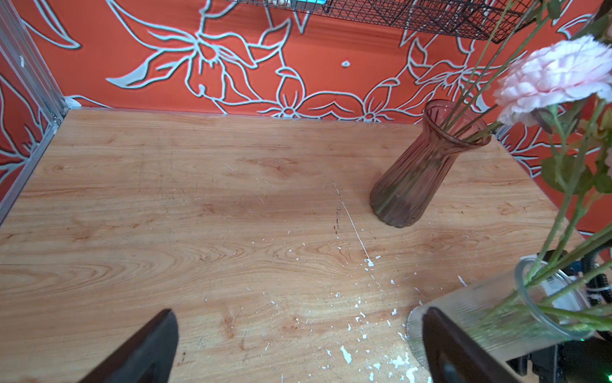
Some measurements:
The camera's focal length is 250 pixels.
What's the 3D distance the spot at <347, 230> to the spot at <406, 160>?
0.16 metres

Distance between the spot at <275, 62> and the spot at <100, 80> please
0.37 metres

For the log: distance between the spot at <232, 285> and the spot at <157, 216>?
0.17 metres

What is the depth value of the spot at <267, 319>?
0.37 metres

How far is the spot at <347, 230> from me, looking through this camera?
0.48 metres

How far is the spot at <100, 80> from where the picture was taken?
0.50 metres

